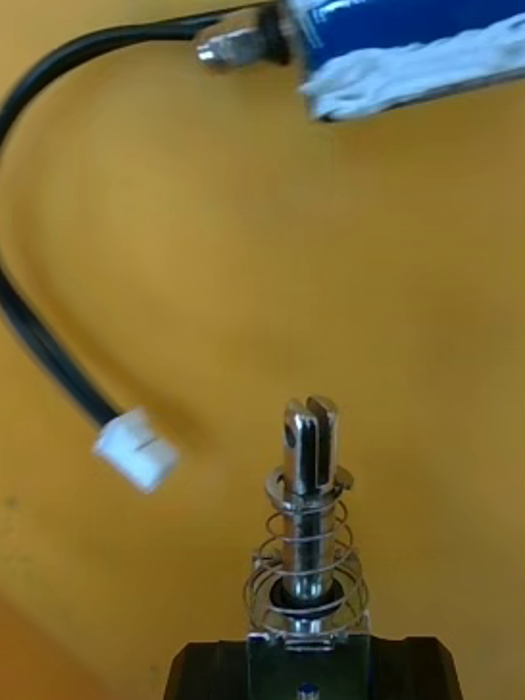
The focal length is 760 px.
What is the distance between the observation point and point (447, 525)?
0.108 metres

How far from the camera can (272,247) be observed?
3.60 inches

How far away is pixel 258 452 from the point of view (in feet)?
0.347

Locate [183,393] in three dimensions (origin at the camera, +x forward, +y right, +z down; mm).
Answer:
(103, -10, 6)

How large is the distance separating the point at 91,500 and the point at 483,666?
6.6cm

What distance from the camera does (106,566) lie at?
119mm

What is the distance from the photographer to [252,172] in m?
0.087

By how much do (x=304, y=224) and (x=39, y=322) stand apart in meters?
0.033

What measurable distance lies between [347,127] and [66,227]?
0.120 feet

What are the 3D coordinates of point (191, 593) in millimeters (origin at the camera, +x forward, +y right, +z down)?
(120, -11, 37)

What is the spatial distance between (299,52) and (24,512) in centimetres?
8.1

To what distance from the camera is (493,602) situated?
113mm

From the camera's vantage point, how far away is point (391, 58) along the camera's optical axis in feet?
0.215

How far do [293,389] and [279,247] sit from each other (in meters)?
0.020

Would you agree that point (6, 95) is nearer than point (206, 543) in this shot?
Yes

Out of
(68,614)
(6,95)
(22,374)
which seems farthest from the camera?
(68,614)

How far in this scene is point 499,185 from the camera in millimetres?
84

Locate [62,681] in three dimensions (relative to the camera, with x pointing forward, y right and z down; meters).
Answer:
(0.128, -0.032, 0.054)

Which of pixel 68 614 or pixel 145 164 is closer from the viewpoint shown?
pixel 145 164

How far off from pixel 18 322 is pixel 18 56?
0.099ft

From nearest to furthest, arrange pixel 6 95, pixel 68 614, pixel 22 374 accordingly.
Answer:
pixel 6 95, pixel 22 374, pixel 68 614

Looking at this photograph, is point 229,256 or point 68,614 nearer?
point 229,256

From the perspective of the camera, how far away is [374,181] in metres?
0.086
